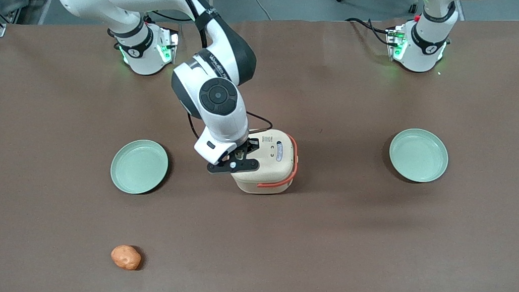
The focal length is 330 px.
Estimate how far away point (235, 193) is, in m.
1.121
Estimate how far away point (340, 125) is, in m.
1.201
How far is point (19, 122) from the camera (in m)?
1.228
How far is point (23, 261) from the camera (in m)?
1.051
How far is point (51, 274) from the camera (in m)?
1.037
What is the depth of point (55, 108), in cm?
125.4
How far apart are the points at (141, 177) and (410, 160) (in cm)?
92.5
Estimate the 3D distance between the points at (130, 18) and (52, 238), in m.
0.754
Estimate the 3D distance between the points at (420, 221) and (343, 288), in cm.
33.5
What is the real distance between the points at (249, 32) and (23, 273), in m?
1.156
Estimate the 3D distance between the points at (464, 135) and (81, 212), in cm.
134.1
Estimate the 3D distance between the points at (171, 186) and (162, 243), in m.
0.192
